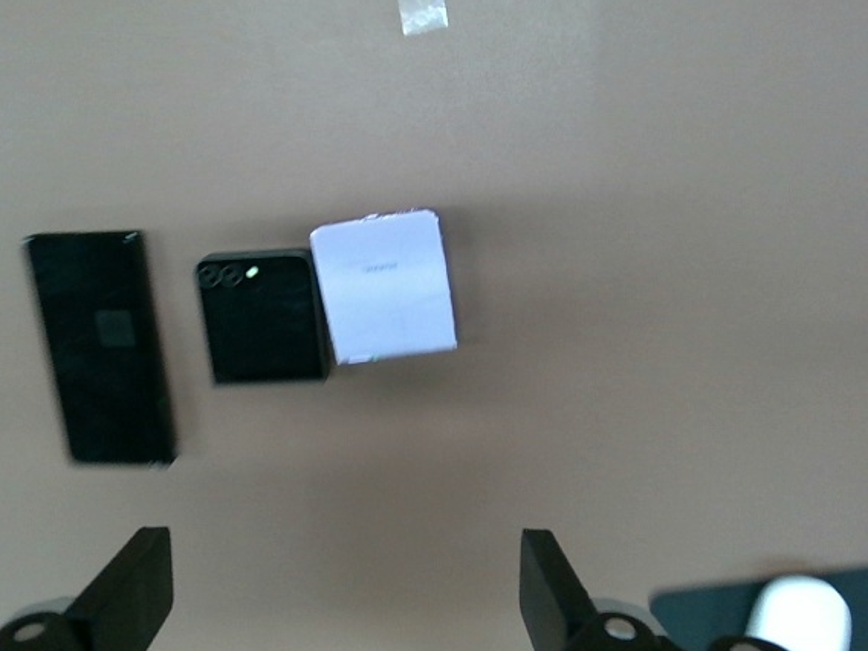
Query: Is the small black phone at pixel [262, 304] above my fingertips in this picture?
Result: Yes.
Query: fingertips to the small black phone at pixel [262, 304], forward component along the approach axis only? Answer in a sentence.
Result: The gripper's remaining advance to be level with the small black phone at pixel [262, 304] is 19.6 cm.
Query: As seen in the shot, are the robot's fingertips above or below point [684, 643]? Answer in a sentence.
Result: The robot's fingertips appear above point [684, 643] in the shot.
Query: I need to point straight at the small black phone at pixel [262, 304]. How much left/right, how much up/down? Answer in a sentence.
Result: To point right at the small black phone at pixel [262, 304], I need to shift 6.3 cm left and 5.3 cm up.
